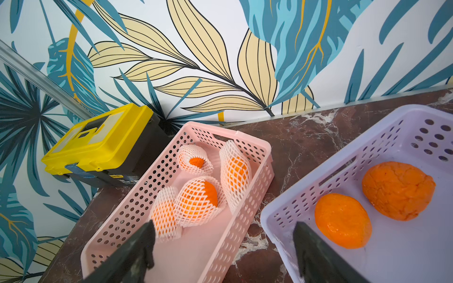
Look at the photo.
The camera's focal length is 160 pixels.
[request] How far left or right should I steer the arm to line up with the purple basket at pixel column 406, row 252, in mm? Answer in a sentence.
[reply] Measured left/right from the fingertips, the purple basket at pixel column 406, row 252 sits 224mm right.
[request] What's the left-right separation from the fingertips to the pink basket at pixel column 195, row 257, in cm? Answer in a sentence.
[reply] Centering the tool tip on the pink basket at pixel column 195, row 257 calls for a sideways translation of 5.0cm left.
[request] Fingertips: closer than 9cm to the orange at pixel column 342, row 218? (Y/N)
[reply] N.
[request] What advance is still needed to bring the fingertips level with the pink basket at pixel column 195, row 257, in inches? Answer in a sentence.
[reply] The gripper's remaining advance to be level with the pink basket at pixel column 195, row 257 is 4.2in.
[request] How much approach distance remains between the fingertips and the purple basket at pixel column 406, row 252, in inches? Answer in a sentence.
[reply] The fingertips would draw level with the purple basket at pixel column 406, row 252 after a forward move of 2.2in.
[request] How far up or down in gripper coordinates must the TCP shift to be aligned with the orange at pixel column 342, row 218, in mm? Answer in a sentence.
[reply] The TCP, moving up or down in the gripper's frame to center on the orange at pixel column 342, row 218, needs to go 88mm down.
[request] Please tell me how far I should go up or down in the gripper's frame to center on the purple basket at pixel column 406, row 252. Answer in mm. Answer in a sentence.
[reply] The gripper's vertical error to the purple basket at pixel column 406, row 252, expressed in its own frame, is 114mm down.
